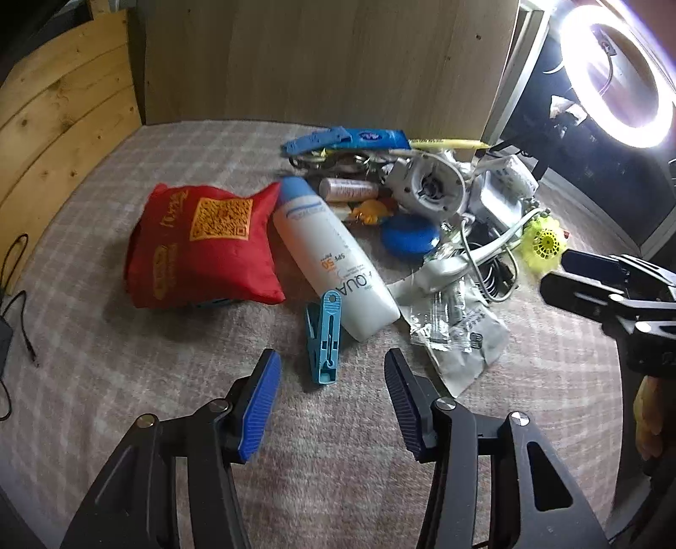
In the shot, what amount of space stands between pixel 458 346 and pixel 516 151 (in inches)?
19.69

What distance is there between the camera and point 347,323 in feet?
0.524

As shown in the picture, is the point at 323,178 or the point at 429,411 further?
the point at 323,178

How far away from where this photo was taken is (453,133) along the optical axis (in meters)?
0.292

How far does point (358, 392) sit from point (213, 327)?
104 mm

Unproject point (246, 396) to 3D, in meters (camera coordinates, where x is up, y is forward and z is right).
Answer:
(-0.039, 0.082, -0.031)

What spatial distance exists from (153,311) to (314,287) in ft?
0.400

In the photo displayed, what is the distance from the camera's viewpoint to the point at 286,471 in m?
0.121

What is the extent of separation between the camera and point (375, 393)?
6.04 inches

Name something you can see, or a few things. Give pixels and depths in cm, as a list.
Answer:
- carpeted floor (127, 380): 12.8 cm
- spray bottle (334, 258): 17.0 cm
- pouch (203, 245): 13.0 cm
- clothes peg (323, 338): 14.7 cm
- sachet (456, 334): 17.0 cm

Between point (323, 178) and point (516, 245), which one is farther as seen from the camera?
point (516, 245)

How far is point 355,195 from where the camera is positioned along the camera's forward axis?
218 mm

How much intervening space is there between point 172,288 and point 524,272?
0.323m

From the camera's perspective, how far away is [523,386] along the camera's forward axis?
164mm

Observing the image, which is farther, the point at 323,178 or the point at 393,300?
the point at 323,178

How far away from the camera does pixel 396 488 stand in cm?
12.1

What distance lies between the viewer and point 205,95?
0.280 meters

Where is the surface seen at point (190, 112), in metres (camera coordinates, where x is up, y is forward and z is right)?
(0.279, 0.300, -0.230)
